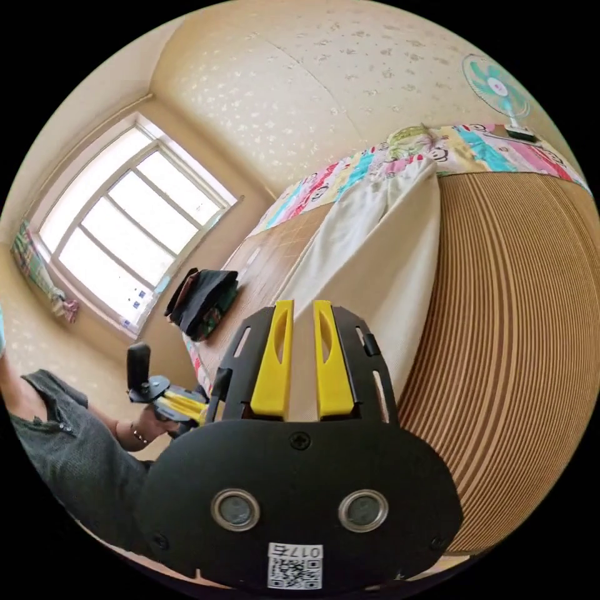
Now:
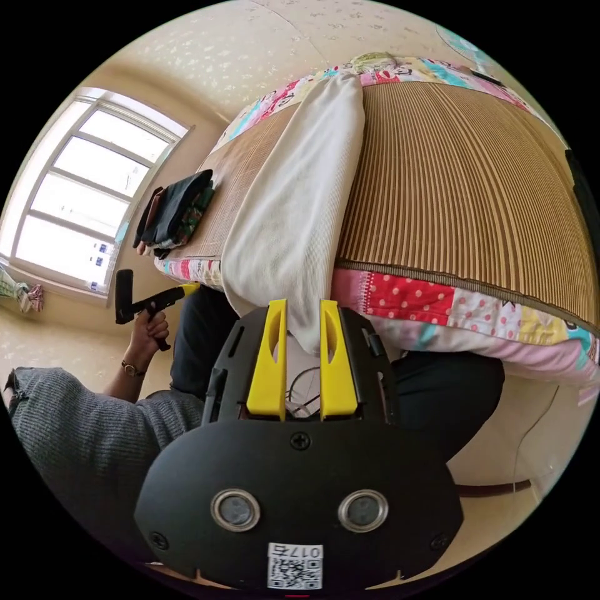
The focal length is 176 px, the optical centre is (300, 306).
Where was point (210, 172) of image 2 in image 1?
[235, 273]
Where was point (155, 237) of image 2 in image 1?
[180, 323]
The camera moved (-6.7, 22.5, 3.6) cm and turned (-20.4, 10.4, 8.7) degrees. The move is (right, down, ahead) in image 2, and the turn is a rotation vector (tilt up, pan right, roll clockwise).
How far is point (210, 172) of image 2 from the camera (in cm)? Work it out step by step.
Same point in image 1: (235, 273)
Lens distortion: too large to triangulate
Depth by eye ≈ 54.4 cm
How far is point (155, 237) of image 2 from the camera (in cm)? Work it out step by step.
Same point in image 1: (180, 323)
Lens distortion: too large to triangulate
Depth by eye ≈ 55.9 cm
